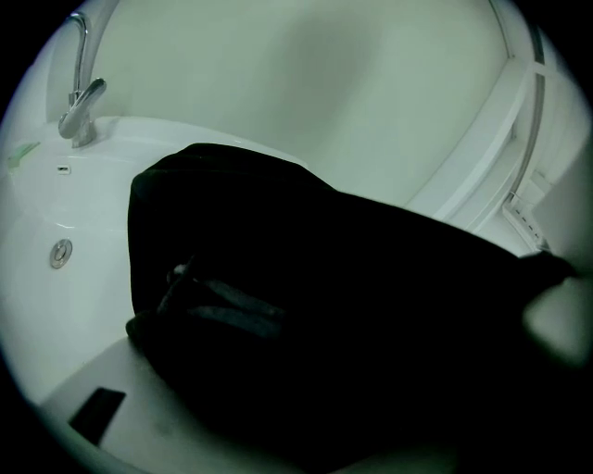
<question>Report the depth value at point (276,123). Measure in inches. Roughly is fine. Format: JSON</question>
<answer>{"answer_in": 13}</answer>
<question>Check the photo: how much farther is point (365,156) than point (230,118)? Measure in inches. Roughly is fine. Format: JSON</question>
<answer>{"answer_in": 7}</answer>
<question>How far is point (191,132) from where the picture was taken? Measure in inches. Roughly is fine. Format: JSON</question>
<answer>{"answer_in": 8}</answer>
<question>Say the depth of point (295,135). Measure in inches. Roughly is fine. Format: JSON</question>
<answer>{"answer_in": 15}</answer>
